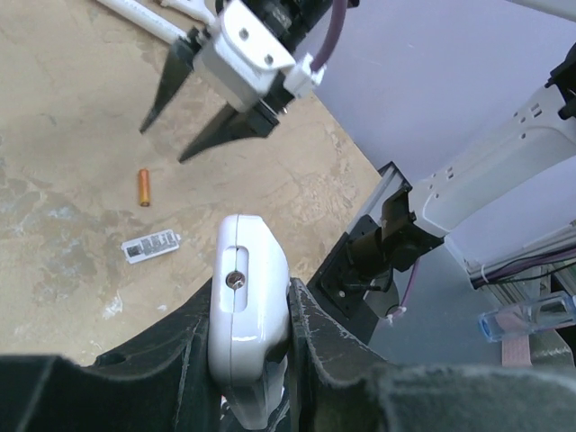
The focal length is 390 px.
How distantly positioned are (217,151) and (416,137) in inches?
17.12

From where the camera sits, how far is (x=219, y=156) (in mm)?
524

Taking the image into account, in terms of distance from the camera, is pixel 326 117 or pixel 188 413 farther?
pixel 326 117

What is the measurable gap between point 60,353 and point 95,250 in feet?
0.32

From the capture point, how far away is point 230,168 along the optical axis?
20.80 inches

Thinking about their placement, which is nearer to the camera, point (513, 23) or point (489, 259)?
point (513, 23)

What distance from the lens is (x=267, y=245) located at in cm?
10.8

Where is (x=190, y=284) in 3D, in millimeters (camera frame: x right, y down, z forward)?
(-105, 74, 413)

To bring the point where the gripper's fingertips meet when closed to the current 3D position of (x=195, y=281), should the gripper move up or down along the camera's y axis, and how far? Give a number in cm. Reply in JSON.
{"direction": "down", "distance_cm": 4.5}

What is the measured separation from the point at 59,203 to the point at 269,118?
0.743ft

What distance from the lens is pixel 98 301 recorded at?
1.140 ft

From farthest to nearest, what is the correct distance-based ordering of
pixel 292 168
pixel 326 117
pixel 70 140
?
1. pixel 326 117
2. pixel 292 168
3. pixel 70 140

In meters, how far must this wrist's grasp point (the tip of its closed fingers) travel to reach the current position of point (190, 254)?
0.30

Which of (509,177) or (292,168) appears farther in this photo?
(292,168)

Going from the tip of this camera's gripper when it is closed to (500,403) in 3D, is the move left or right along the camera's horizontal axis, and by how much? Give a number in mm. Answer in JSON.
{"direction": "right", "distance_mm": 29}

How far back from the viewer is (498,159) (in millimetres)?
400

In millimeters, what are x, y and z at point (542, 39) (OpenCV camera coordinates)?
(398, -277, 610)

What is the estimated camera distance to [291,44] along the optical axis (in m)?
0.30

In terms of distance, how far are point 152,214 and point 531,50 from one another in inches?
24.90

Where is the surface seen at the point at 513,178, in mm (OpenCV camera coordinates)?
(236, -39, 407)

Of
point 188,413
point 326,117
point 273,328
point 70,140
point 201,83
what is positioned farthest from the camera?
point 326,117

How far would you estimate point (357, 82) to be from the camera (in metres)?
0.77

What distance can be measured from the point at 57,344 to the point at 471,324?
69.5cm

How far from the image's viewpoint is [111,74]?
47.1 cm

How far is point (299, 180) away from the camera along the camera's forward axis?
1.994ft

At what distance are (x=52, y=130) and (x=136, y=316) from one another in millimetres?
212

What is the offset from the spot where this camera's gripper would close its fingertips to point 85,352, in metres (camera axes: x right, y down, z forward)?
(-0.162, 0.091, 0.176)
